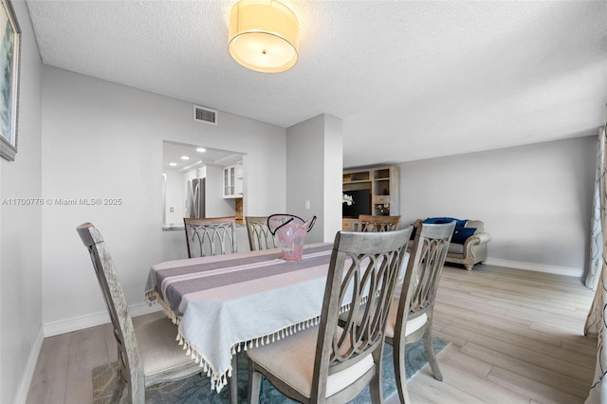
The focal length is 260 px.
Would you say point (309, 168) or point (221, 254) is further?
point (309, 168)

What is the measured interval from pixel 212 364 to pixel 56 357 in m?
1.76

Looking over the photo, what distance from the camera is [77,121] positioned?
2.33 meters

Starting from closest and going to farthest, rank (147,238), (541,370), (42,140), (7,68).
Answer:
(7,68) < (541,370) < (42,140) < (147,238)

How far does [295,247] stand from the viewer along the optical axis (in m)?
1.79

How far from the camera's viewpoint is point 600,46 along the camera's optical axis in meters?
1.88

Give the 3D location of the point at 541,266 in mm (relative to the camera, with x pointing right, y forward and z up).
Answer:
(4150, 4590, -1135)

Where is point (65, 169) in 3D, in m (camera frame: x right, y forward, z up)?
(-2.06, 2.28, 0.28)

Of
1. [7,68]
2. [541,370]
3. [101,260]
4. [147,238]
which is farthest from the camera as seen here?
[147,238]

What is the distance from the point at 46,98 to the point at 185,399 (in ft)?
8.49

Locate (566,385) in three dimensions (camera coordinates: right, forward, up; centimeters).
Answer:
(164, 163, -114)

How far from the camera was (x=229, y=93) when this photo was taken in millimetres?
2738

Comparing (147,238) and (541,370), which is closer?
(541,370)

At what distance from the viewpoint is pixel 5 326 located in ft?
3.94

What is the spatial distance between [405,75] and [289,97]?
1.16 metres

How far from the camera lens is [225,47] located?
1.95 metres

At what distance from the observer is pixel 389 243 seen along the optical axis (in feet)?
3.04

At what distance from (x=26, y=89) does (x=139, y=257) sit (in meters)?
1.61

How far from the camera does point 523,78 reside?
2.35 m

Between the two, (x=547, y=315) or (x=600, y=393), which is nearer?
(x=600, y=393)

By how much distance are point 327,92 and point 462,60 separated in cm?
118

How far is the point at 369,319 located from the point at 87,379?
72.1 inches

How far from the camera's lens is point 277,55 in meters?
1.63
